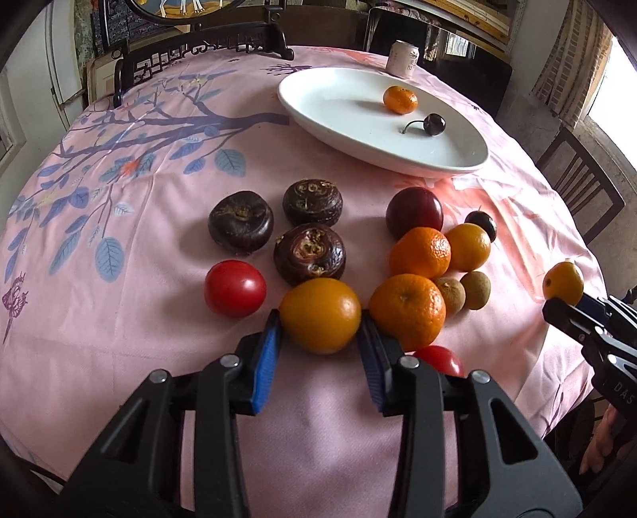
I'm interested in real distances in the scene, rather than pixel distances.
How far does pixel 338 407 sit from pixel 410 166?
17.0 centimetres

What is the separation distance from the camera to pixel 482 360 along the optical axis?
123 mm

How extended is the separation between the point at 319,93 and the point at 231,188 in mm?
194

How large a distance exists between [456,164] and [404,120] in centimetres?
9.6

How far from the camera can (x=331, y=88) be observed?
0.280m

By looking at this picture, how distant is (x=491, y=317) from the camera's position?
0.141 meters

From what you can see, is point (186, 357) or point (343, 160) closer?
point (186, 357)

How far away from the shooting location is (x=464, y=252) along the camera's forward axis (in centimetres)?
14.0

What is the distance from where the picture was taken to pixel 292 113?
189 millimetres

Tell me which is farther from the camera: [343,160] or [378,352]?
[343,160]

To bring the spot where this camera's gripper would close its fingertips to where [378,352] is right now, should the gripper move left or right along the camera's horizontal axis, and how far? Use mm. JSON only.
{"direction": "right", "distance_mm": 22}

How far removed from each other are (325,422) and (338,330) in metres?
0.050

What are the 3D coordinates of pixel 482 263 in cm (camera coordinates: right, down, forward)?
(11.4, 0.7, 14.2)

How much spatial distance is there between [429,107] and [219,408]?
40.0 centimetres

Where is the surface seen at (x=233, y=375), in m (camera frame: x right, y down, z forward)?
(-0.029, 0.041, 0.071)

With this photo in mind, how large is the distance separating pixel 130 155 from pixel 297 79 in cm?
21.6

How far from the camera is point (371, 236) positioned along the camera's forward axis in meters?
0.165

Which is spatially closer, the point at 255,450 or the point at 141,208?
the point at 255,450

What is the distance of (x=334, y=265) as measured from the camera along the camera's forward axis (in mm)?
131

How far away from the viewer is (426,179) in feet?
0.703

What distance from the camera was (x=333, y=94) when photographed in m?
0.276

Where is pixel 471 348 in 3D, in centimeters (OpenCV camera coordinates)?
(9.9, 6.2, 12.7)

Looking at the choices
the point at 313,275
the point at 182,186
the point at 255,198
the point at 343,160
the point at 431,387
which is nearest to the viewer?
the point at 431,387

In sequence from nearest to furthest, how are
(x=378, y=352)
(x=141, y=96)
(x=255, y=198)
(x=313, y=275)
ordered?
1. (x=378, y=352)
2. (x=313, y=275)
3. (x=255, y=198)
4. (x=141, y=96)

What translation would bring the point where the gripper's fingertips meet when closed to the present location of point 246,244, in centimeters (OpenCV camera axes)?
(-4.0, -3.9, 0.4)

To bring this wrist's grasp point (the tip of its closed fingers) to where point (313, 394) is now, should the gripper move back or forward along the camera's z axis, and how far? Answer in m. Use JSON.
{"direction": "back", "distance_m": 0.024}

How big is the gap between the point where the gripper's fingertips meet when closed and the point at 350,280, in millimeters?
30
